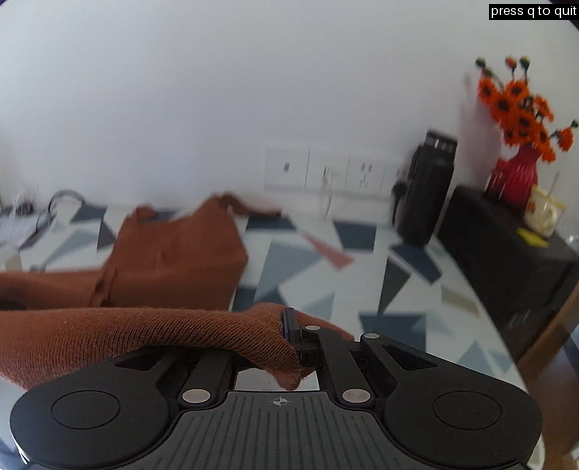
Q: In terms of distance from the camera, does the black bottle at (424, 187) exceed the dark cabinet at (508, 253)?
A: yep
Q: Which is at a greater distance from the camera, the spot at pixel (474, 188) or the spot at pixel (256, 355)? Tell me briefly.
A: Looks like the spot at pixel (474, 188).
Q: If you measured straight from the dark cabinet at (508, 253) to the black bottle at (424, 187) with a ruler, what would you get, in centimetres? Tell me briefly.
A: About 20.6 cm, straight-line.
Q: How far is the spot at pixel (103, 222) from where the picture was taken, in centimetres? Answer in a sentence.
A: I'd estimate 51.4 cm.
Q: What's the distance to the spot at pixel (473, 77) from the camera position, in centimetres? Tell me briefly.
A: Maybe 43.0 cm.
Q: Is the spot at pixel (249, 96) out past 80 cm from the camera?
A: nope
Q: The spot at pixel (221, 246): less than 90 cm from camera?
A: yep
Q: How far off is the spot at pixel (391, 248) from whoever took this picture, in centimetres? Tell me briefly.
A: 52.8 cm, roughly.
